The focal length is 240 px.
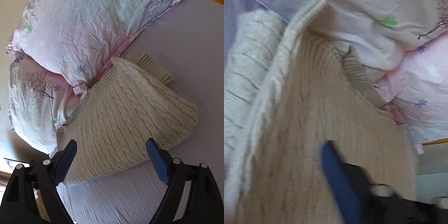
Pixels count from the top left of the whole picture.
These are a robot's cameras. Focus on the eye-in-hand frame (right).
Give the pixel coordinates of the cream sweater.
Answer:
(290, 182)

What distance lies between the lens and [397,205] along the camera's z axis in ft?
0.263

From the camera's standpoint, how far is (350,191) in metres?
0.089

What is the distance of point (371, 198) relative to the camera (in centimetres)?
8.5

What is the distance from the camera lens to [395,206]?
8.0 centimetres
